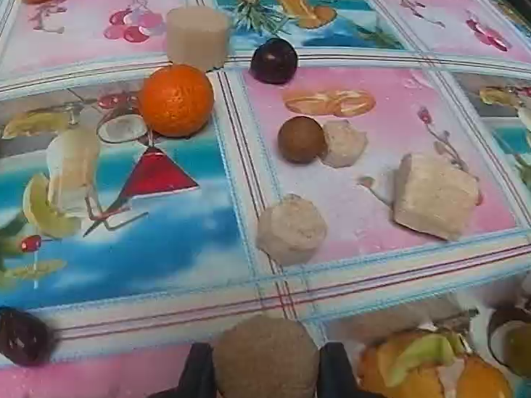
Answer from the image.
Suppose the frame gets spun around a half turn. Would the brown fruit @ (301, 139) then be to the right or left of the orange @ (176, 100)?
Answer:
left
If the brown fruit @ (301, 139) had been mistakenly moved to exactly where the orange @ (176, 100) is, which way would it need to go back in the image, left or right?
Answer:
right
